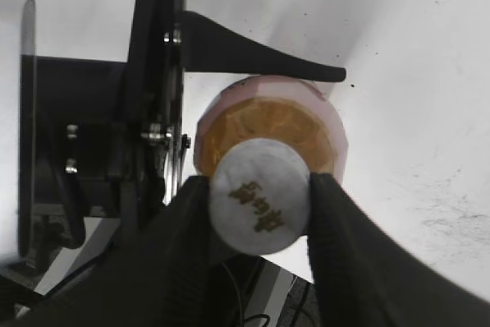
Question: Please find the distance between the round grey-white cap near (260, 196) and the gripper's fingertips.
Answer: roughly 0.016 meters

